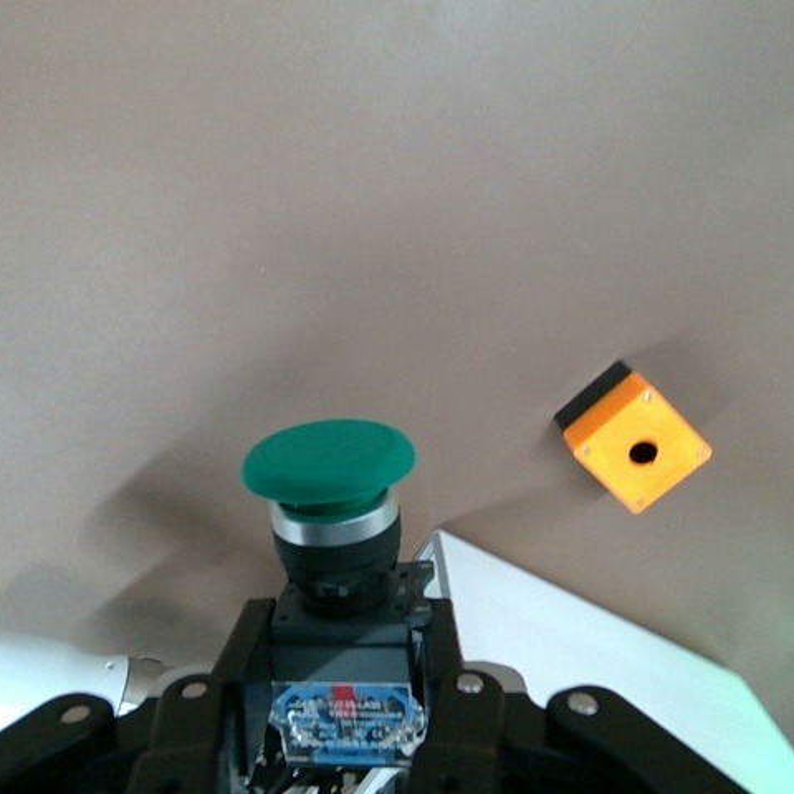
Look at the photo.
If the orange cube near (634, 437) were pushed directly away from the green-capped button near (331, 480), would it move to the left or right in the image?

right

To narrow the gap between the orange cube near (634, 437) and the green-capped button near (331, 480) by nudging only the green-capped button near (331, 480), which side of the green-capped button near (331, 480) do you touch, left or right, in the camera's view?

left

Would a depth camera at this viewpoint give the green-capped button near (331, 480) a lesser depth reading than the orange cube near (634, 437)?

yes

If a cord tied at the lens exactly reached the green-capped button near (331, 480), would it be too short for the orange cube near (634, 437)?

yes

